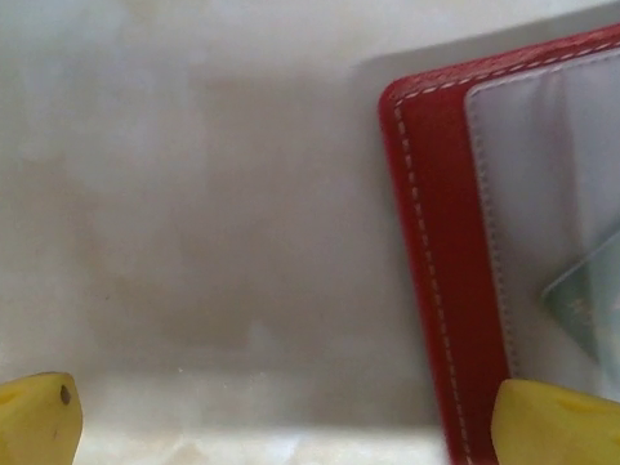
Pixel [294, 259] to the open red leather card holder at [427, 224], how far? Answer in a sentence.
Between pixel [294, 259] and the open red leather card holder at [427, 224], the distance is 2.6 centimetres.

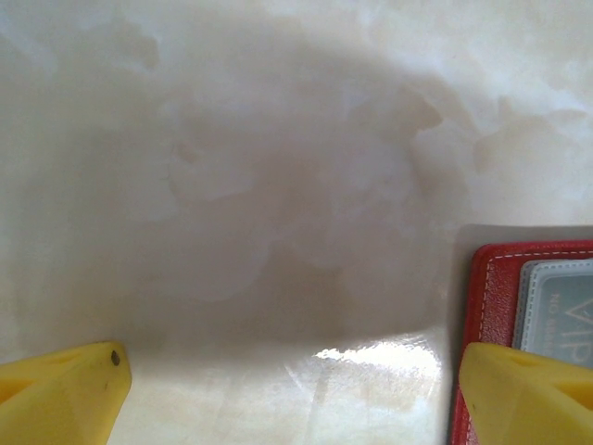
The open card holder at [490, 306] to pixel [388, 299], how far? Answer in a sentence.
Between the open card holder at [490, 306] and pixel [388, 299], the distance is 2.9 centimetres.

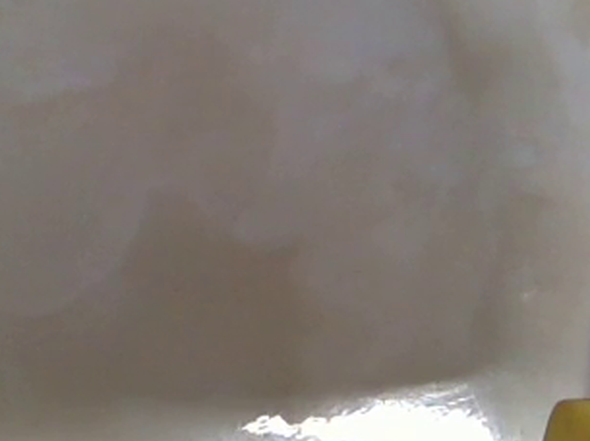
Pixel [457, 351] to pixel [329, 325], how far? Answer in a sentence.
Between pixel [457, 351] and pixel [329, 325], the distance is 1.9 centimetres.

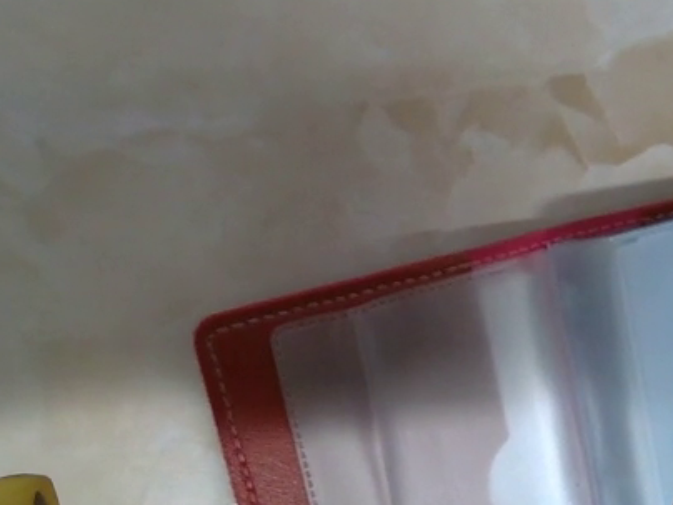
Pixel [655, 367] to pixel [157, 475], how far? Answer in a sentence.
Between pixel [655, 367] and pixel [157, 475], the distance is 11.1 centimetres.

